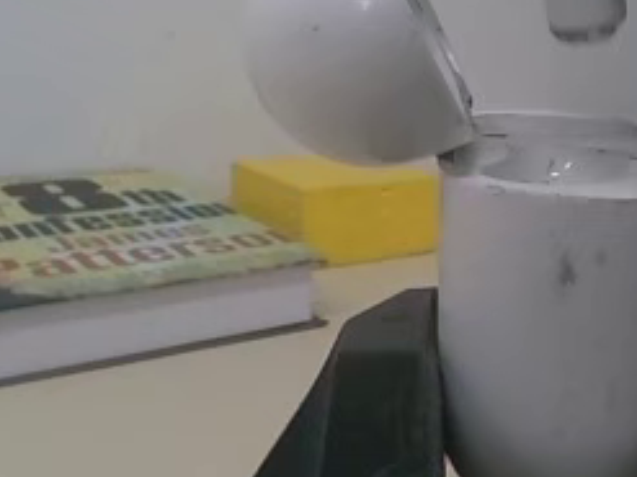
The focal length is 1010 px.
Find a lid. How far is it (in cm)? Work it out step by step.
Location: (352, 68)
Edges: (256, 86), (429, 5)
Size in the image = √((429 - 256)² + (86 - 5)²) = 191 px
True size ≈ 1.4 cm
Depth = focal length × true size / size in the image = 1010 × 1.4 / 191 = 7.4 cm
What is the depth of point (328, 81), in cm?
7.2
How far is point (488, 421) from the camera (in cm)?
7.9
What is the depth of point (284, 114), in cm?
7.7
